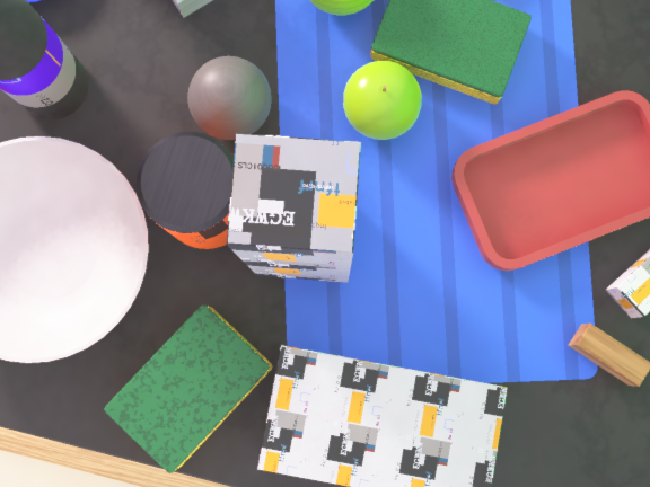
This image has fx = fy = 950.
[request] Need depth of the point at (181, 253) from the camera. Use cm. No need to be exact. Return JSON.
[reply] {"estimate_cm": 78}
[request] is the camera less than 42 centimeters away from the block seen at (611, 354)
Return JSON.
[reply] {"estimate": false}
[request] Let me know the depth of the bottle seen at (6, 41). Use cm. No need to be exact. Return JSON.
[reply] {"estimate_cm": 64}
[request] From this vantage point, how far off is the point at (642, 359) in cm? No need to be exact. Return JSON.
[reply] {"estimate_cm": 74}
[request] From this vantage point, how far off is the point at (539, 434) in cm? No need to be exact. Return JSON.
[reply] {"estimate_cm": 76}
